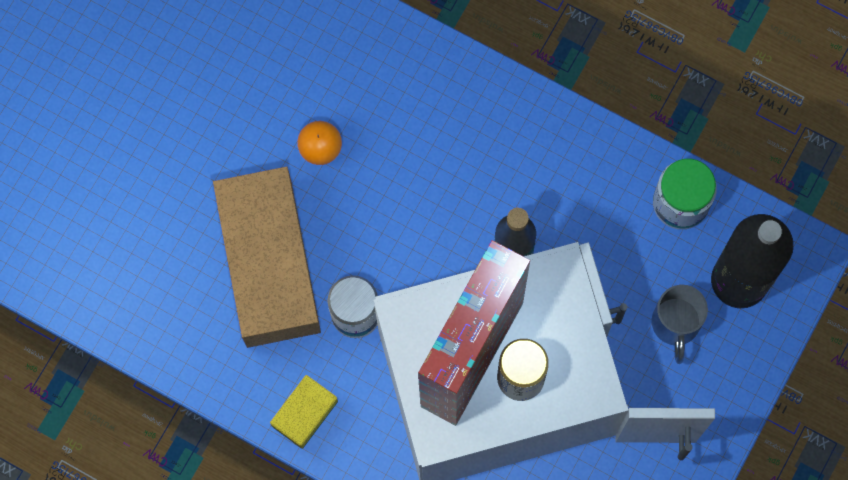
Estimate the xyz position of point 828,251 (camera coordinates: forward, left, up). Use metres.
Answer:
(3.212, -0.613, -0.017)

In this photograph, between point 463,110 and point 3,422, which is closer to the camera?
point 463,110

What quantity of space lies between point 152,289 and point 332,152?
34.2 cm

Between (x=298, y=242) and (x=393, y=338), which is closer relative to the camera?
(x=393, y=338)

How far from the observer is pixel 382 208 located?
323.6cm

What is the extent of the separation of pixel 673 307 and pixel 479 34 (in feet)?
3.19

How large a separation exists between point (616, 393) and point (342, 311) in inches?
16.98

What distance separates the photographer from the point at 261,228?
314.4 cm

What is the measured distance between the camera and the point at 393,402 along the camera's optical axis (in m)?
3.17

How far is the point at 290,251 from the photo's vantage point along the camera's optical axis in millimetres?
3135

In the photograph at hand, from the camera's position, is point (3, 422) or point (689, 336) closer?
point (689, 336)

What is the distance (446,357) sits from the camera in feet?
8.72

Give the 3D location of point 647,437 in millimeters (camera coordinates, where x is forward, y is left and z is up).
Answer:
(3093, -326, -288)

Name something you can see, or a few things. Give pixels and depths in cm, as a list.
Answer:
- mug [679,317]: 318.7 cm

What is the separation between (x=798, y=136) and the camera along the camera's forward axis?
3933 millimetres

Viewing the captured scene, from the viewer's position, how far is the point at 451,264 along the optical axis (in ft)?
10.54

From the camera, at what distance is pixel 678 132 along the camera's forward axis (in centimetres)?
393.8

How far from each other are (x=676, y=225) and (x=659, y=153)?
0.410ft
